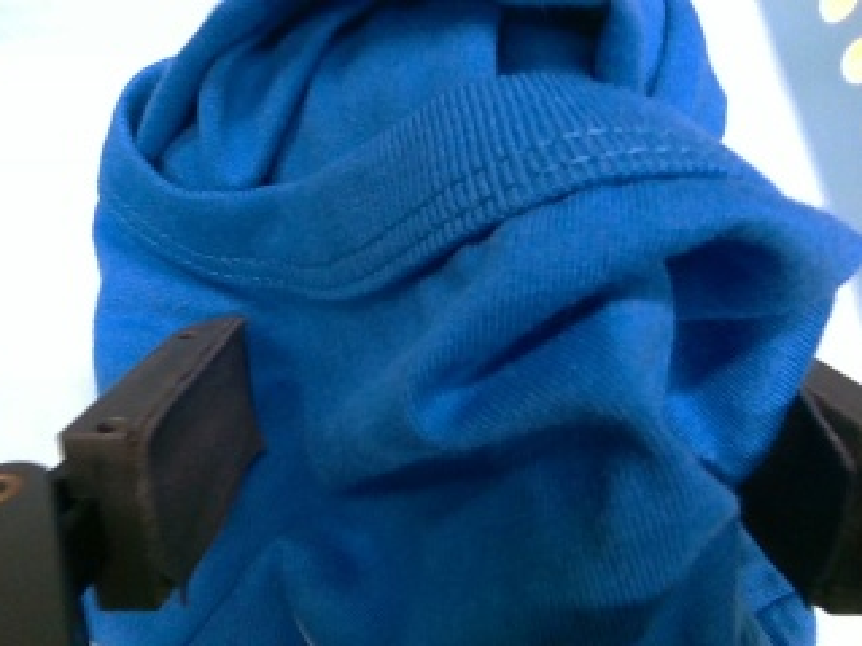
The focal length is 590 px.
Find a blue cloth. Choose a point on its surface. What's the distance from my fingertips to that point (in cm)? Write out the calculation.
Where the fingertips would meet: at (467, 362), depth ≈ 11.4 cm
Blue cloth: at (426, 181), depth ≈ 6.0 cm
Ahead = object depth − fingertip depth = 6.0 − 11.4 = -5.4 cm
Right of the fingertips ≈ -0.9 cm
Down from the fingertips ≈ -2.2 cm
Straight-line distance = √(ahead² + right² + down²) = √((-5.4)² + (-0.9)² + (-2.2)²) = 5.9 cm
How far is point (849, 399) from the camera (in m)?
0.066
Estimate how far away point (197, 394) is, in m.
0.073
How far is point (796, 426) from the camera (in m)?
0.066
